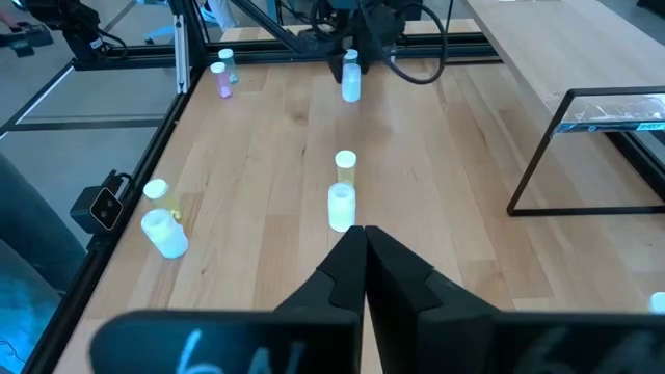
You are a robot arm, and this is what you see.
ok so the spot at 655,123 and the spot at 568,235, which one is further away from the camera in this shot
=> The spot at 568,235.
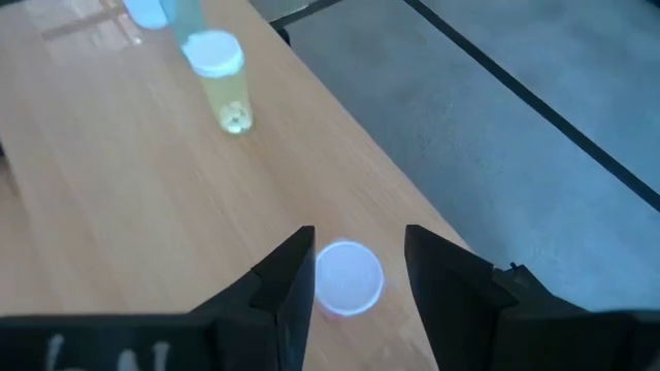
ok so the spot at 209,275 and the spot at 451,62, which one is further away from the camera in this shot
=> The spot at 451,62.
